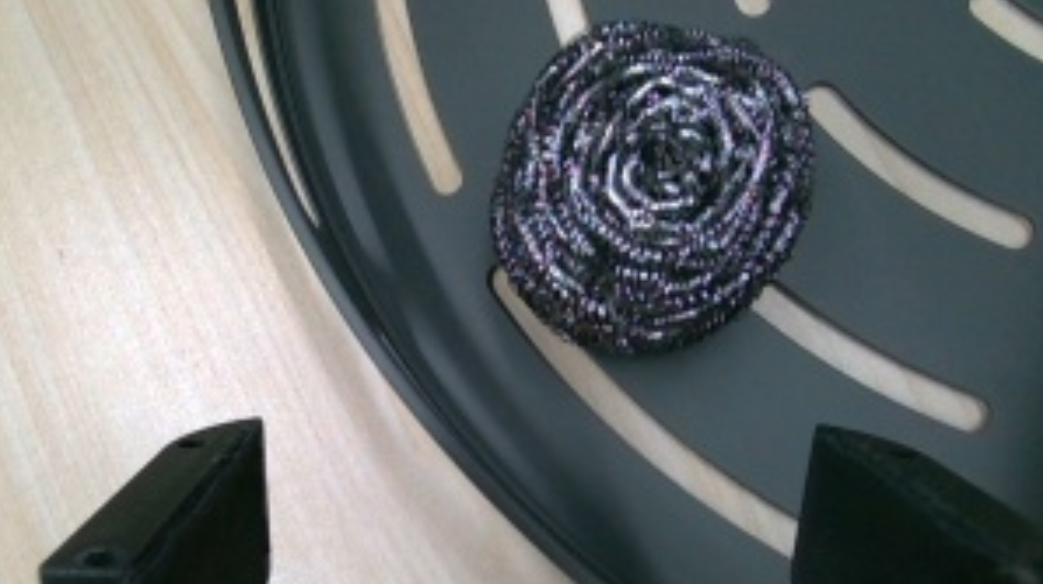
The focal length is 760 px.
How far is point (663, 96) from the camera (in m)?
0.133
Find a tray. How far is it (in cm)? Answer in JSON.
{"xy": [922, 274], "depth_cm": 16.3}
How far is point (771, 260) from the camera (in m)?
0.134
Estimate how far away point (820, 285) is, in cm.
16.5
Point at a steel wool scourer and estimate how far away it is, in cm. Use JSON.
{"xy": [659, 208], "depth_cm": 13.1}
